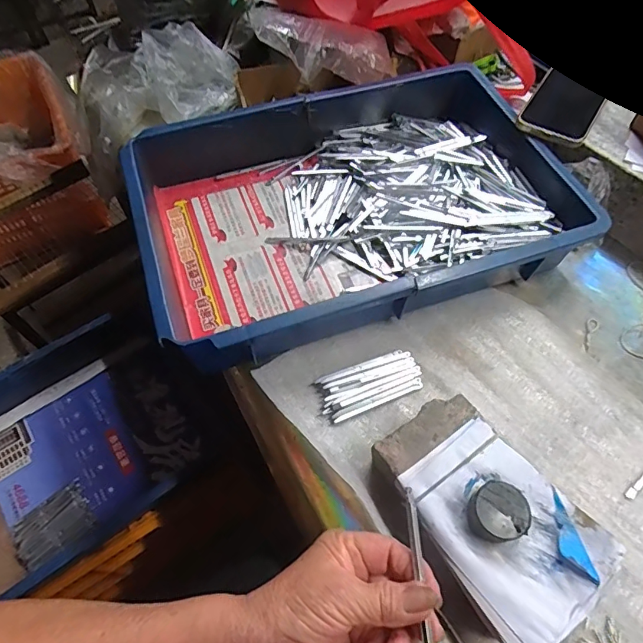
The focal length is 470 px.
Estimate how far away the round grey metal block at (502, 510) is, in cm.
33.1
